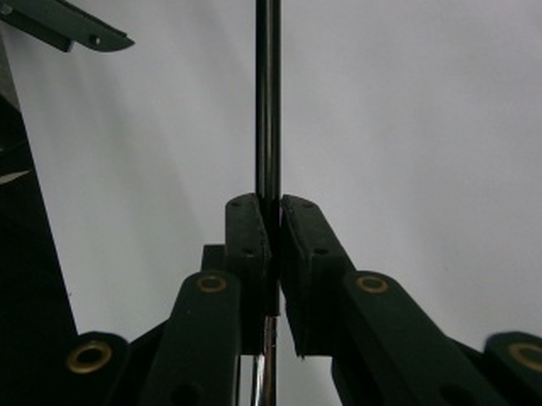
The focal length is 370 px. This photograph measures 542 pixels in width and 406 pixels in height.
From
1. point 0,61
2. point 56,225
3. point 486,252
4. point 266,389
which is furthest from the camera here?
point 0,61

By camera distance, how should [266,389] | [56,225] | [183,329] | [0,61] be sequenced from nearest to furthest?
[183,329] < [266,389] < [56,225] < [0,61]

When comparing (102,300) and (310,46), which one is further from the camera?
(310,46)

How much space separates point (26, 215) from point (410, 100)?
28.9 centimetres

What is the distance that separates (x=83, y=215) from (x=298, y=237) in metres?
0.181

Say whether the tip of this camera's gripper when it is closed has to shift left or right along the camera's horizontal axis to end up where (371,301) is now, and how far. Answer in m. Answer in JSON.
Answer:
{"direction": "right", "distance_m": 0.019}

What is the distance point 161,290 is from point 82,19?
0.141 m

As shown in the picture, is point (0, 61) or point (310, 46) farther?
point (0, 61)

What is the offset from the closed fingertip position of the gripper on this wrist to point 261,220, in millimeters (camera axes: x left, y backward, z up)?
(0, 29, 2)

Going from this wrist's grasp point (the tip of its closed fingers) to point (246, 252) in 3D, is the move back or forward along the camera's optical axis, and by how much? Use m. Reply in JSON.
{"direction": "back", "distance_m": 0.039}

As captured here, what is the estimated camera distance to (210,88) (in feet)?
0.740

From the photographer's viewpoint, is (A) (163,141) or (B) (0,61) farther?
(B) (0,61)

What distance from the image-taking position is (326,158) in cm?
20.8

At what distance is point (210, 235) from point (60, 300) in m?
0.140

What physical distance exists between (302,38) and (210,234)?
0.131 metres

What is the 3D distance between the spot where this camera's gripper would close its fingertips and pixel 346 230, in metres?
0.096

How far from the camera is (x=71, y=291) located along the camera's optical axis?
0.678 feet

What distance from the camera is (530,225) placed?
0.190 metres

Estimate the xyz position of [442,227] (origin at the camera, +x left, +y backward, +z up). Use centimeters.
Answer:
(-8.6, -19.4, -1.2)

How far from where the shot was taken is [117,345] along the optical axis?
5.4 centimetres

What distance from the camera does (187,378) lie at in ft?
0.155

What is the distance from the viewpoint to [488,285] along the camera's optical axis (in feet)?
0.611

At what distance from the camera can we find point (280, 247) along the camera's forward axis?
0.302ft

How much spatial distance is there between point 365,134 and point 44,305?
0.802 ft

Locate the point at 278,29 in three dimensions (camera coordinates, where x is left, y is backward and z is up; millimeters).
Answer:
(-2, -88, 41)

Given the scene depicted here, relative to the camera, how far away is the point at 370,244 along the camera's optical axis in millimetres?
196

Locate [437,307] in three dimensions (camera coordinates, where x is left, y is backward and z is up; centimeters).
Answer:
(-8.0, -18.6, -5.1)
